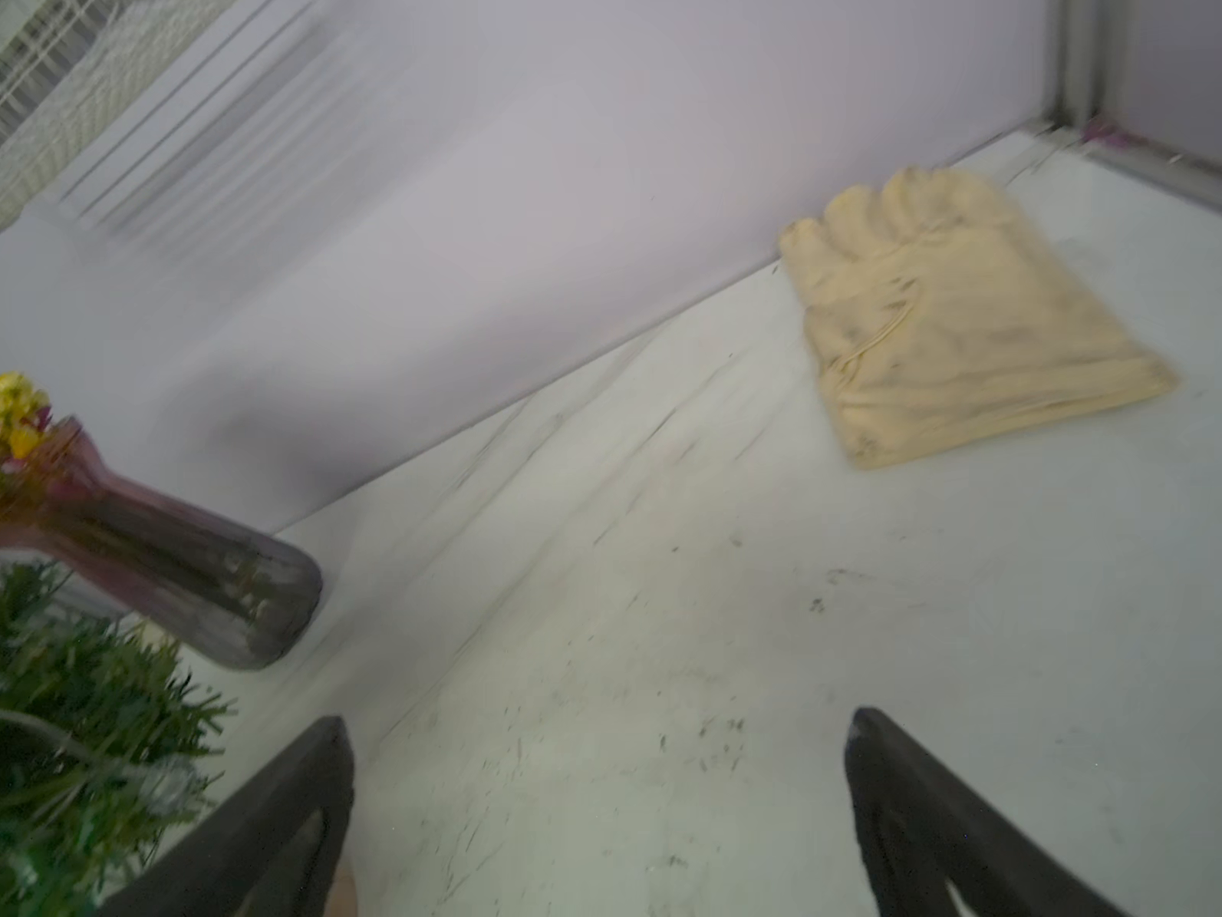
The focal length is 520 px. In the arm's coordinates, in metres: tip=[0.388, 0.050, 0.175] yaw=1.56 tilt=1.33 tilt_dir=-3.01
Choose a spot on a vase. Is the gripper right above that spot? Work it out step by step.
Vase: at (225, 585)
Spot straight below the gripper: (811, 895)
Error right in the picture: about -0.380 m
Error up in the picture: about 0.194 m
Picture right, in the arm's axes = (cos(yaw), sin(yaw)) = (cos(1.56), sin(1.56)) = (0.011, 1.000)
Picture up, in the arm's axes = (-sin(yaw), cos(yaw)) = (-1.000, 0.011)
Move = error right * picture right + error up * picture up = -0.380 * (0.011, 1.000) + 0.194 * (-1.000, 0.011) = (-0.198, -0.378) m
Target = tip + move = (0.388, 0.050) + (-0.198, -0.378) = (0.190, -0.328) m
Length of the move = sqrt((-0.198)^2 + (-0.378)^2) = 0.427 m
Lined up (within 0.02 m)? 0.427 >= 0.02, so no
